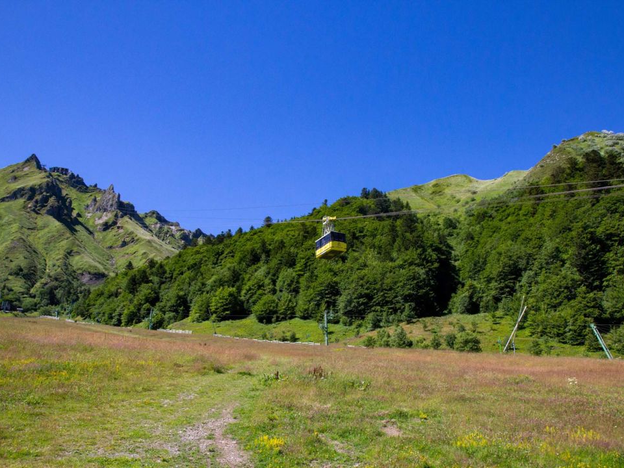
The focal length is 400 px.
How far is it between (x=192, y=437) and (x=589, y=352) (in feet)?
187

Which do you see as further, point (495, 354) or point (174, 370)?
point (495, 354)

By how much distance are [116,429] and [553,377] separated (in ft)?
86.8

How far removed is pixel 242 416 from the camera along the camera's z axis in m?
15.9

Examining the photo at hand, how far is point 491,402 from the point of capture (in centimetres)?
1875

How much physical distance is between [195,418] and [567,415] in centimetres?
1472

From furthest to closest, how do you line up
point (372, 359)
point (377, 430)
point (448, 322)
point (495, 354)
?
point (448, 322) > point (495, 354) > point (372, 359) > point (377, 430)

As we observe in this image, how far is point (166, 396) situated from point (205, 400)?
192 cm

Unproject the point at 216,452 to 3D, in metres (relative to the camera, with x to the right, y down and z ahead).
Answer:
(-2.76, 6.35, 11.84)

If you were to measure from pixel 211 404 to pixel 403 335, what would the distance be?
45.1 m

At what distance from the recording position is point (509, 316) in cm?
7681

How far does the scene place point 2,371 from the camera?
1896cm

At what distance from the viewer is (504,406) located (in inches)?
690

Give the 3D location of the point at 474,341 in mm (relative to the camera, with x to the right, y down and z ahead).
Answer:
(21474, 14257, 52775)

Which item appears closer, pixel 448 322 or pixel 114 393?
pixel 114 393

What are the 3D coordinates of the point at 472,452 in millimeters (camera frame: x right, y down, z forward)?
(4643, 6334, 11548)

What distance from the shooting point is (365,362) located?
33559mm

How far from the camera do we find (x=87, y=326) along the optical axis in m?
73.1

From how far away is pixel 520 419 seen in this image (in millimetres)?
15161

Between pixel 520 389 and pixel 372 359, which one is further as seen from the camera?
pixel 372 359

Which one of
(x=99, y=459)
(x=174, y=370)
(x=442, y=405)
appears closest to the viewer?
(x=99, y=459)

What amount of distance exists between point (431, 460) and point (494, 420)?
5307 millimetres

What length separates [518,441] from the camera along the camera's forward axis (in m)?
12.4
